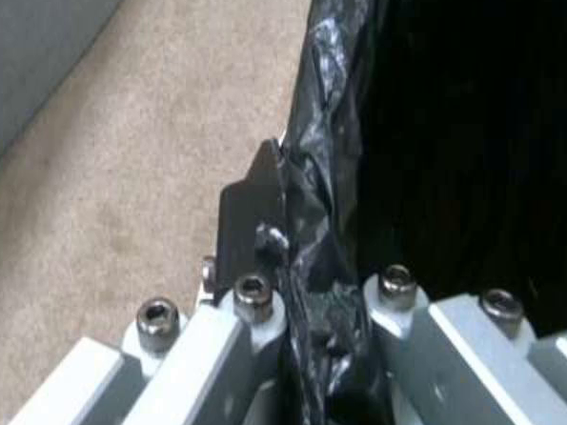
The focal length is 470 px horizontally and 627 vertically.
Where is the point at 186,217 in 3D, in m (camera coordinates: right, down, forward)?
(-0.111, 0.005, 0.524)

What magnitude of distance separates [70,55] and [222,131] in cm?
27.1

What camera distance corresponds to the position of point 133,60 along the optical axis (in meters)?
0.648

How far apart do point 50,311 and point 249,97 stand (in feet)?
0.987

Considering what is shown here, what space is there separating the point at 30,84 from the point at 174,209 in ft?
0.893

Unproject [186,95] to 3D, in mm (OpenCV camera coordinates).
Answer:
(-128, -114, 600)

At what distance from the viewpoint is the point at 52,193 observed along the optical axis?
0.570 m

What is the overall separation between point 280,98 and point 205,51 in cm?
13.1

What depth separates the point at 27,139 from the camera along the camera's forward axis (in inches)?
24.43

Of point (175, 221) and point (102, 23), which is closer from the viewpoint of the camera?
point (175, 221)

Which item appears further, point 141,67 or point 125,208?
point 141,67

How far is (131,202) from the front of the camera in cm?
54.2

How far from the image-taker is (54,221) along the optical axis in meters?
0.552

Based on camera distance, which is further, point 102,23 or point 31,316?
point 102,23

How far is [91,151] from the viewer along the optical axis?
59.0cm

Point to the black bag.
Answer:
(441,71)

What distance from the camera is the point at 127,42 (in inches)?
26.33

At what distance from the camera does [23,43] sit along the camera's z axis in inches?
22.70
